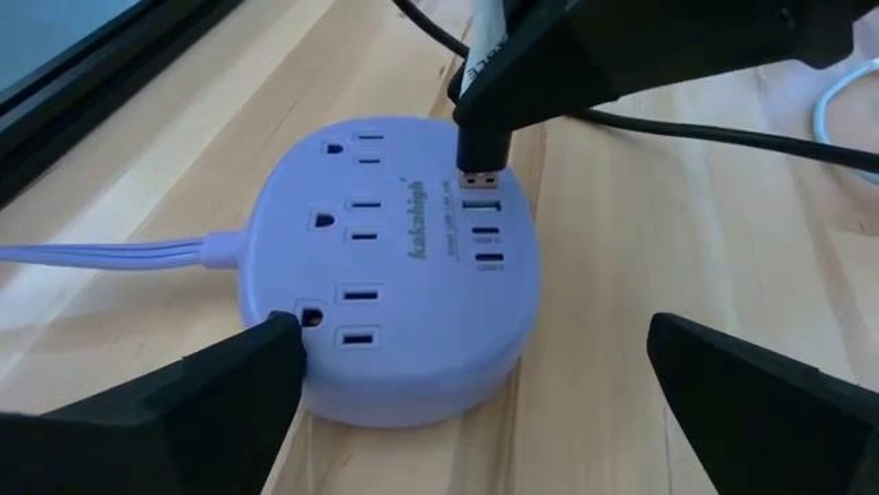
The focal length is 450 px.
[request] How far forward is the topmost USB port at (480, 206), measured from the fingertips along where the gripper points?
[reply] about 34 mm
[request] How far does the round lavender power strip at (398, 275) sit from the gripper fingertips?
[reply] about 26 mm
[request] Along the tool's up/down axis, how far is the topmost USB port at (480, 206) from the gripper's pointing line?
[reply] up by 23 mm
